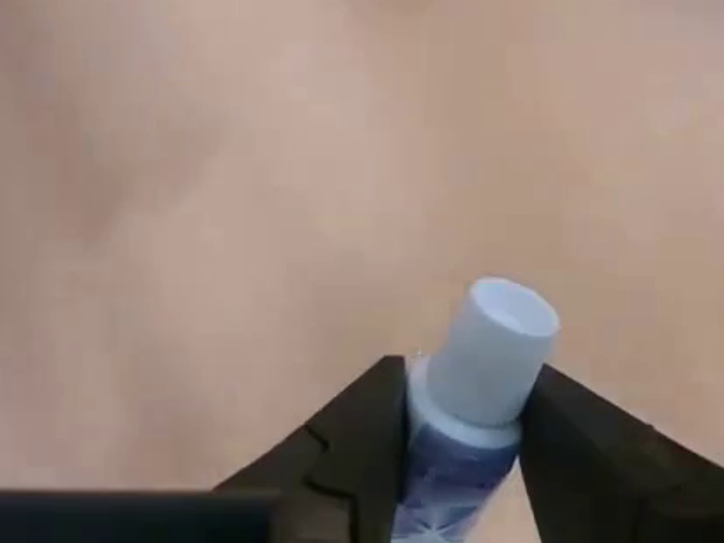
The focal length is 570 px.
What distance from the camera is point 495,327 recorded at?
3.06 inches

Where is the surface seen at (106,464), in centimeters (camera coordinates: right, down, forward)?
(-7.8, 6.0, 18.2)

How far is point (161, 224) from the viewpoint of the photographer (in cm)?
17.8

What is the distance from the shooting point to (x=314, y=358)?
173mm

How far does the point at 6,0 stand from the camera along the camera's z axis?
18.3 centimetres

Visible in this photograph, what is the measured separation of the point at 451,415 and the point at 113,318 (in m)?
0.130

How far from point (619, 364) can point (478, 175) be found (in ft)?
0.228

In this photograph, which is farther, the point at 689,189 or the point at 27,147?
the point at 27,147

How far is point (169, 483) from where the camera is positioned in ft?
0.591

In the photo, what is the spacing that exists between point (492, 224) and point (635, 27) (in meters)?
0.071

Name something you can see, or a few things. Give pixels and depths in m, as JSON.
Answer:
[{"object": "small tube", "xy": [465, 401], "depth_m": 0.084}, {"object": "cap", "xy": [494, 351], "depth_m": 0.079}]

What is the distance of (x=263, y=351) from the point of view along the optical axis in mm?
175

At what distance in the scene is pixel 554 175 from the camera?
16.3 cm

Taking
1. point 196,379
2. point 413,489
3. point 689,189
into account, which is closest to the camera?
point 413,489

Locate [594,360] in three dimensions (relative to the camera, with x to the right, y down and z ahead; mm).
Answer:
(69, 26, 162)

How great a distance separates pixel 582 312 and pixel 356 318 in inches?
2.62

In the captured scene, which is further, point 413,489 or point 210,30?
point 210,30

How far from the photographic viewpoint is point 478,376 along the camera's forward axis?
3.21 inches
